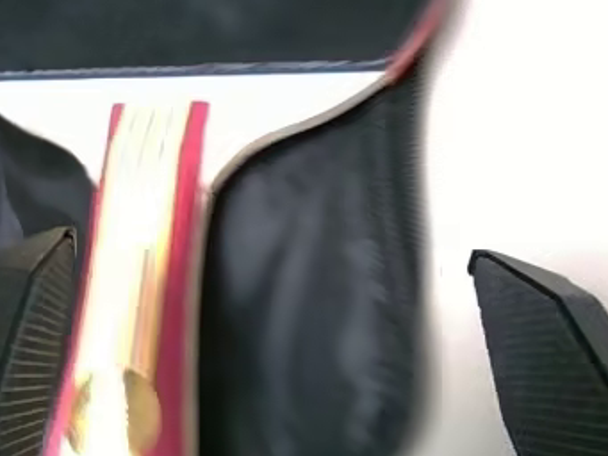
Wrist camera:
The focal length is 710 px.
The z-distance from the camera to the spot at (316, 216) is 17.7cm.
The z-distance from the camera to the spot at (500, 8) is 18.0cm.
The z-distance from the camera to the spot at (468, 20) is 18.1cm.
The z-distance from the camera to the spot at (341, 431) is 16.9cm.
